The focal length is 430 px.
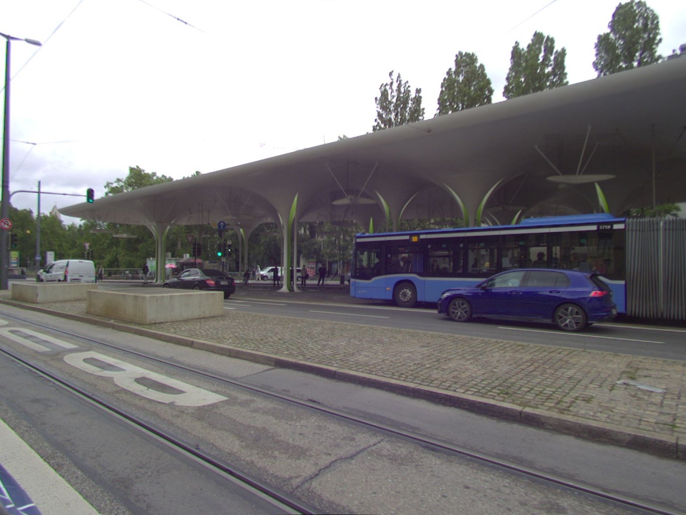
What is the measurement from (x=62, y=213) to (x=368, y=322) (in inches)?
1448

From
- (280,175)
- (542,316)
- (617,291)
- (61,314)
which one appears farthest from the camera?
(280,175)

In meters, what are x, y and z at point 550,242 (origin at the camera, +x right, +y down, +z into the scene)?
(6.64, -0.48, 13.90)

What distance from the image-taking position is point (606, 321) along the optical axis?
31.3 ft

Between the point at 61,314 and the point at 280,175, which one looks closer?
the point at 61,314

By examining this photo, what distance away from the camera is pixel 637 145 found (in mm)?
17394

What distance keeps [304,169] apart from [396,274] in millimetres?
8555

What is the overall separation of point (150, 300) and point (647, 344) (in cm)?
1005

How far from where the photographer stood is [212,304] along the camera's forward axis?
10.7 metres

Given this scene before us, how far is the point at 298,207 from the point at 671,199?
89.8 ft

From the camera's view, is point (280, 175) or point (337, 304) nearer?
point (337, 304)

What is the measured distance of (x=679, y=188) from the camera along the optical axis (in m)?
30.3

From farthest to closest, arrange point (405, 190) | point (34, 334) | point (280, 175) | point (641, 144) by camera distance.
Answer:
point (405, 190), point (280, 175), point (641, 144), point (34, 334)

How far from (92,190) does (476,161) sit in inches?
910

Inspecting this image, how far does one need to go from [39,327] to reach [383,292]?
1108cm

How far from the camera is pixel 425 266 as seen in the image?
16031 mm

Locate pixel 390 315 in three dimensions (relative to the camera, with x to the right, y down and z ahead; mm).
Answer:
(1432, 1705, 13095)

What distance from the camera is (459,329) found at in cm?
967

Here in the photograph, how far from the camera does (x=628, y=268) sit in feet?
31.5

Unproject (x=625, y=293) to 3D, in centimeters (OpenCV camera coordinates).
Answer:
(600, 73, 928)

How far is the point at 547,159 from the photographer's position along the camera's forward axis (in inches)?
686

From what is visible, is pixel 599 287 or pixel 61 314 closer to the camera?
pixel 599 287

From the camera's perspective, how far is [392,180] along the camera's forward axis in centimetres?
2391
